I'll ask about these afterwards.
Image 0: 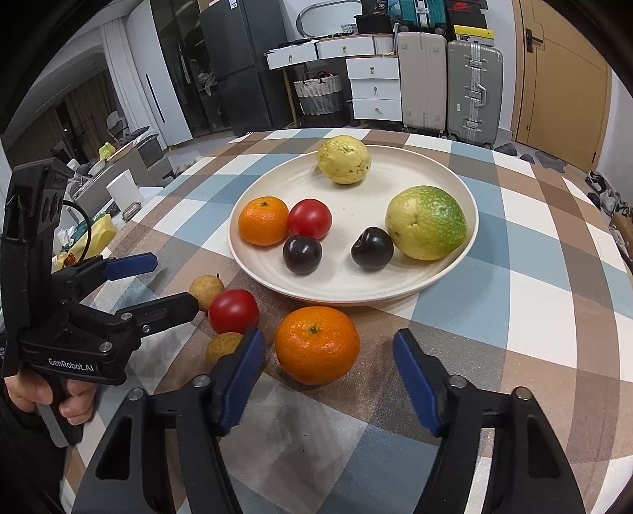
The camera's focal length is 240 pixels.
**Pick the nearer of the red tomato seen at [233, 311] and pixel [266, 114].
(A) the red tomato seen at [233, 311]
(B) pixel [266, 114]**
A

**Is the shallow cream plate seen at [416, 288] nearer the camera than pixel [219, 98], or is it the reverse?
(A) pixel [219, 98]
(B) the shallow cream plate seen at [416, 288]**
B

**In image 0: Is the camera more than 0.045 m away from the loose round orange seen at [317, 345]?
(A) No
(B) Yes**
B

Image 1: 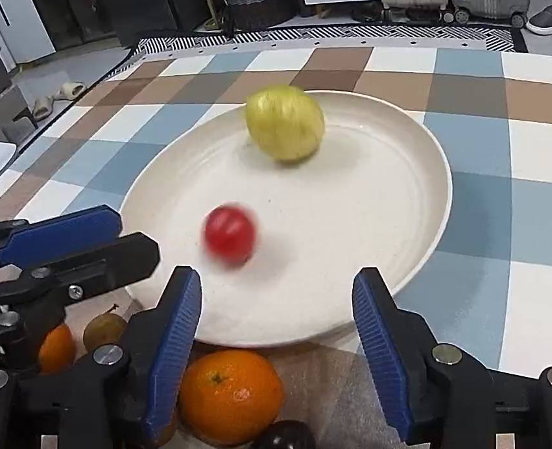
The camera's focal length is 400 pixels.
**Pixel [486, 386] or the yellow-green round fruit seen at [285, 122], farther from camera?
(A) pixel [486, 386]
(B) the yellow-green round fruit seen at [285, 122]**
B

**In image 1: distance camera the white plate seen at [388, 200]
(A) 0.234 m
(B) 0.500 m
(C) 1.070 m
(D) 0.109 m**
A

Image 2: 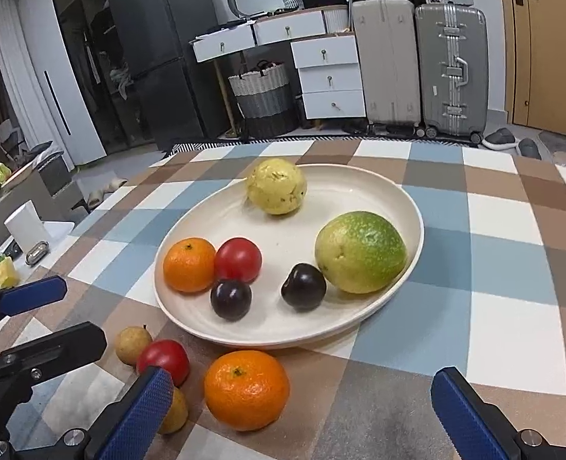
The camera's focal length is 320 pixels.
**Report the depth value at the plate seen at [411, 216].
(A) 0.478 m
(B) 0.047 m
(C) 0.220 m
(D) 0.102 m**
C

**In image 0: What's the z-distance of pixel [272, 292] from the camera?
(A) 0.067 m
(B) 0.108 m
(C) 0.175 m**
C

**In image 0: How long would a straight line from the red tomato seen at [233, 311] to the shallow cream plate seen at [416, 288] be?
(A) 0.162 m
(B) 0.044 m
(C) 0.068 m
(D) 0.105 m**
D

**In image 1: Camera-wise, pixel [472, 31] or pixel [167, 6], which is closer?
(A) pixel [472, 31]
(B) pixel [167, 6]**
A

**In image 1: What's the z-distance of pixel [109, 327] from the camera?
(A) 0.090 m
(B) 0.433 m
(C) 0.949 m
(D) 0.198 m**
D

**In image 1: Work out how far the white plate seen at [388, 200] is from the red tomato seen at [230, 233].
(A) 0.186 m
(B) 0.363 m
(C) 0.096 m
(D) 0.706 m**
C

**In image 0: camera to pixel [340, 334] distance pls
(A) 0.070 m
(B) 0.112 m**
B

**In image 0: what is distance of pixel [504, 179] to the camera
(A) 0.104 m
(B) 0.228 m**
B

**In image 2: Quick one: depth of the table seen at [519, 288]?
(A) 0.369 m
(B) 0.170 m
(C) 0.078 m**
B

